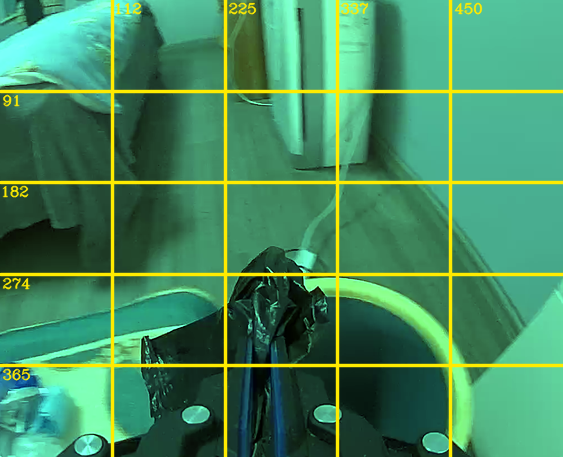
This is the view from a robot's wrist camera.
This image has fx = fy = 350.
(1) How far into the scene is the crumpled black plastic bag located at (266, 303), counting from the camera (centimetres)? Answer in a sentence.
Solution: I'd say 12.7 cm.
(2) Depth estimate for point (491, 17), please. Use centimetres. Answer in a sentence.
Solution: It's roughly 43.8 cm from the lens.
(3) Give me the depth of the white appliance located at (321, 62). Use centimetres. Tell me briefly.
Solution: Roughly 82.0 cm.
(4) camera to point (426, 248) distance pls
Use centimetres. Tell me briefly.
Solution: Close to 76.4 cm.
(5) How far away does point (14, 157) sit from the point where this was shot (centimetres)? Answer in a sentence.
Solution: Its depth is about 56.5 cm.
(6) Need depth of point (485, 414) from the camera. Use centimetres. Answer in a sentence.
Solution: Its depth is about 39.3 cm.
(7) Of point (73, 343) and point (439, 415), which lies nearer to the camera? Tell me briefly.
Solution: point (439, 415)
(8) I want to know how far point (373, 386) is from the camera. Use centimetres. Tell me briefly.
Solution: Approximately 42.4 cm.
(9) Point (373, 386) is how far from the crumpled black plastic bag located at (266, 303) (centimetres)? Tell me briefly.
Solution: Looks like 37.5 cm.
